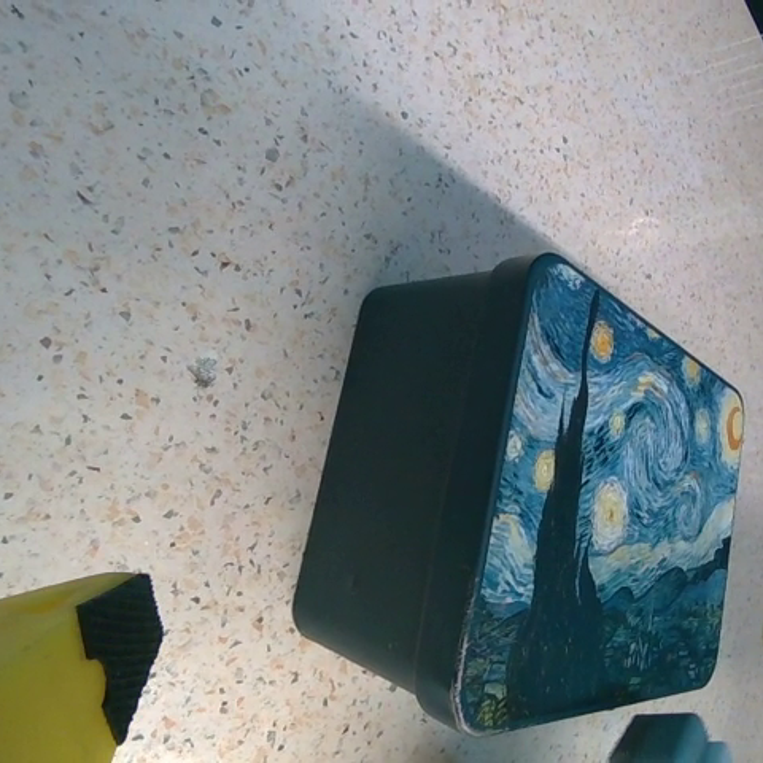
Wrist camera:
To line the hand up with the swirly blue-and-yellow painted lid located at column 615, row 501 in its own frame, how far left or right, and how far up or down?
Right: 51 mm; down: 52 mm

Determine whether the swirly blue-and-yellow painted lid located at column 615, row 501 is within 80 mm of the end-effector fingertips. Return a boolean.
False

